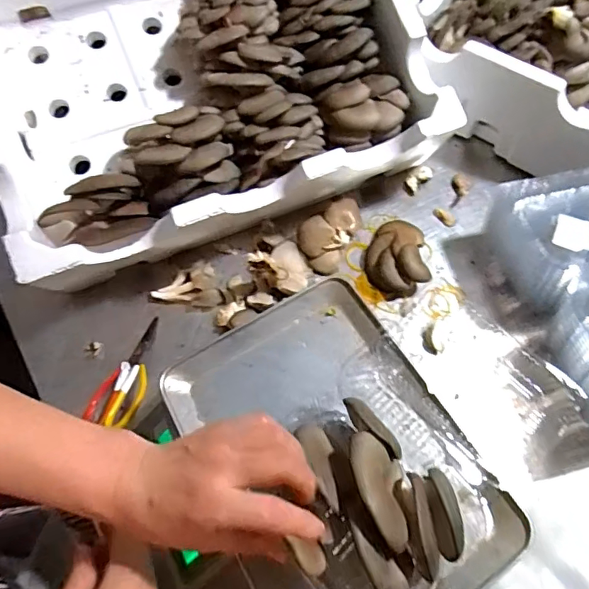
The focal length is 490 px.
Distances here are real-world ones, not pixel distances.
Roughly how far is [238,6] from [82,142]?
0.29 metres

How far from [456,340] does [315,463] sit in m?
0.30

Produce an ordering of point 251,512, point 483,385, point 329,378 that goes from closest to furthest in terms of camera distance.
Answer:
1. point 251,512
2. point 329,378
3. point 483,385

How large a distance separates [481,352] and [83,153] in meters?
0.61

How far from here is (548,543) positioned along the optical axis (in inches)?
19.88

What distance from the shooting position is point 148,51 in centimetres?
71.4

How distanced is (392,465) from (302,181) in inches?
13.97

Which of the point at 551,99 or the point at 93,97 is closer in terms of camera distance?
the point at 551,99

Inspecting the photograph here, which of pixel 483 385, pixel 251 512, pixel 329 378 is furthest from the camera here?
pixel 483 385

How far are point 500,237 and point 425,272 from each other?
11.5 cm

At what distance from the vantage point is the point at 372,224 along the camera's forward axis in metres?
0.73

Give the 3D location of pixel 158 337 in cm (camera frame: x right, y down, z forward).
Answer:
(-17.7, 5.3, 66.5)

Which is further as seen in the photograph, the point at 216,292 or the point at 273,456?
the point at 216,292

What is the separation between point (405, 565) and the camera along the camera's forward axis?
410 millimetres

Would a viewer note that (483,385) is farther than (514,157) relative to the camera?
No

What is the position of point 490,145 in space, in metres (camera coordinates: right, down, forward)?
(0.320, -0.244, 0.771)

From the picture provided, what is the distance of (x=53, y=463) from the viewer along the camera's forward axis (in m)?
0.36

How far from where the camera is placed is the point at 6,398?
0.38 metres

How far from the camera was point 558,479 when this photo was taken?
547 mm

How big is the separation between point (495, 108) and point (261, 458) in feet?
2.07

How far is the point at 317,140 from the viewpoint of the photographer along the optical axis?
0.68 meters

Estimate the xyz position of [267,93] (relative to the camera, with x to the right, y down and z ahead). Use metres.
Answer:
(-0.035, -0.267, 0.635)

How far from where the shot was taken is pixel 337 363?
0.54 m
